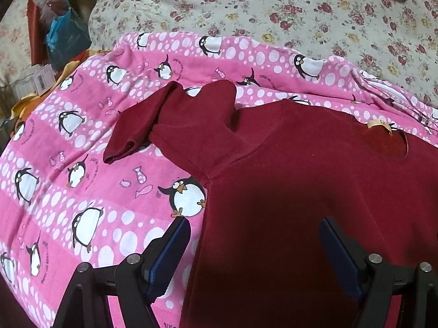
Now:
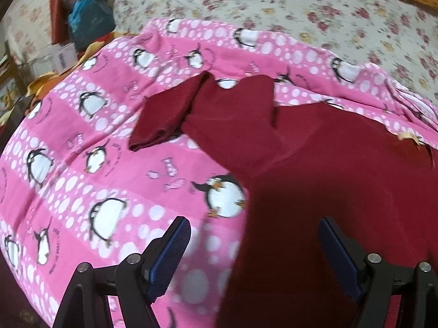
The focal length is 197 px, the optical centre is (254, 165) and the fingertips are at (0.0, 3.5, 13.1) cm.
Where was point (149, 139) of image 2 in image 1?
[121, 150]
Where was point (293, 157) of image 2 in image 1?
[251, 155]
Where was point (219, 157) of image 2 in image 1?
[182, 162]
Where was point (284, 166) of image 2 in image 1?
[243, 165]
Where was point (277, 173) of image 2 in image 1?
[236, 171]
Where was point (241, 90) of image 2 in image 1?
[204, 96]
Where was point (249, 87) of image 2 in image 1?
[211, 92]
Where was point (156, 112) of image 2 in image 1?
[128, 125]
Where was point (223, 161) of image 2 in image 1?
[185, 165]
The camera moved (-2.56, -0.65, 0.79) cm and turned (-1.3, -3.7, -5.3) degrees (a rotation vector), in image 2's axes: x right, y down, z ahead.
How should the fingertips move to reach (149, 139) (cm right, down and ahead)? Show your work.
In image 1: (121, 150)
Lens distortion: too large to triangulate
Estimated depth ≈ 19.6 cm
Right of the camera ≈ -11.8 cm
Down from the camera ≈ -3.0 cm
From the fingertips = (right, down, depth) − fingertips = (-11.8, -3.0, 19.6) − (0.0, 3.5, 13.1) = (-11.8, -6.5, 6.5) cm
Would closing now pinch that exact spot? no
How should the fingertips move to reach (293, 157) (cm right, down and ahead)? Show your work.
In image 1: (251, 155)
Lens distortion: small
With the camera's turn undone = (251, 155) rotated by (1.3, 3.7, 5.3) degrees = (265, 151)
Disparity in x = 265 − 293 = -28 px
Pixels from centre = 265 − 254 = 11 px
Depth = (focal length × move right − pixels from centre × move ahead) / disparity = (197 × (-2.56) − 11 × 0.79) / (-28) = (-504.32 − 8.69) / (-28) = -513.01 / (-28) = 18.3 cm
Right of the camera = (x − centre x) × depth / focal length = (293 − 254) × 18.3 / 197 = 3.6 cm
Down from the camera = (y − centre y) × depth / focal length = (157 − 165) × 18.3 / 197 = -0.7 cm
From the fingertips = (right, down, depth) − fingertips = (3.6, -0.7, 18.3) − (0.0, 3.5, 13.1) = (3.6, -4.2, 5.2) cm
Would closing now pinch that exact spot? no
